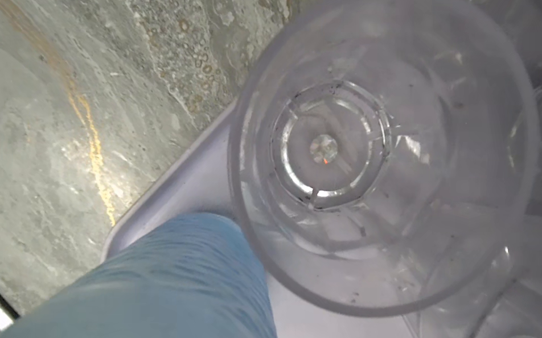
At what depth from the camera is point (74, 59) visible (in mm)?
189

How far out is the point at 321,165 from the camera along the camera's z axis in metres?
0.194

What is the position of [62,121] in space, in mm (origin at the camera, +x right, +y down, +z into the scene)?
(-102, -20, 191)

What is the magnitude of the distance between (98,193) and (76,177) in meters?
0.013

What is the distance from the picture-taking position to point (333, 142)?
193 mm

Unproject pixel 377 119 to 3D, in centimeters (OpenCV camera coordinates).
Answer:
(5.3, -2.2, 19.4)

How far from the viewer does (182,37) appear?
0.190 m

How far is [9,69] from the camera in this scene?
188 mm

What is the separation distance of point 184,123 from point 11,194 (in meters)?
0.094

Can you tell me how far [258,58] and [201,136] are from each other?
0.044 m

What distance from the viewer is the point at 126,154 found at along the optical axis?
0.193 meters

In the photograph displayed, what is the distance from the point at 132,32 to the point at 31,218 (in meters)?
0.100

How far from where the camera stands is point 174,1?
0.619 ft

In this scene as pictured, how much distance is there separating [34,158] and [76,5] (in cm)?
7.1

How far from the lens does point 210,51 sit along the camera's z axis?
0.190 m

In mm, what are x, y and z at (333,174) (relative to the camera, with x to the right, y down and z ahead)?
(31, 3, 195)

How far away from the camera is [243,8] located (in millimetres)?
190

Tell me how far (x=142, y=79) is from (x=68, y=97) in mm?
37
